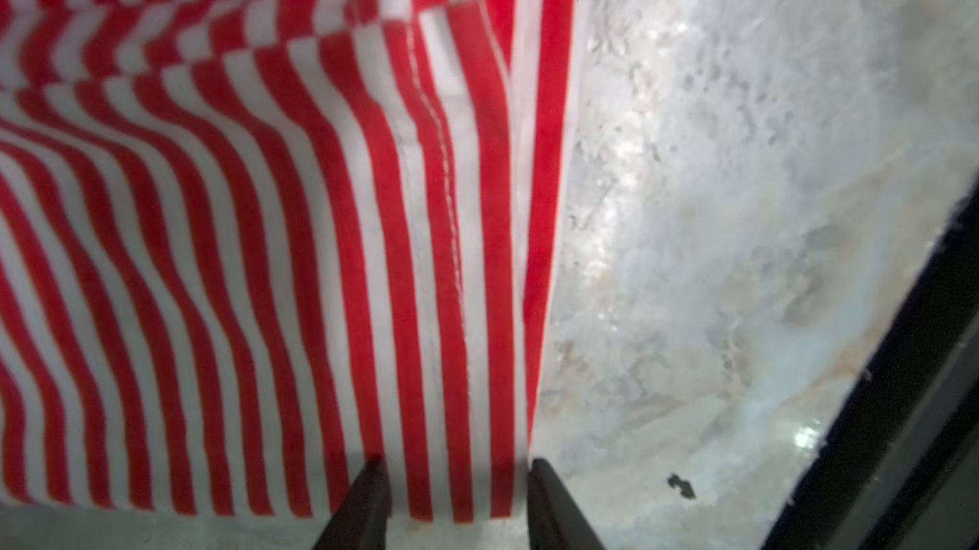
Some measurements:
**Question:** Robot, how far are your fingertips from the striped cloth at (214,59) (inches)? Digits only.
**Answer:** 3.5

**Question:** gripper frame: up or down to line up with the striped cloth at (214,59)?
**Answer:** up

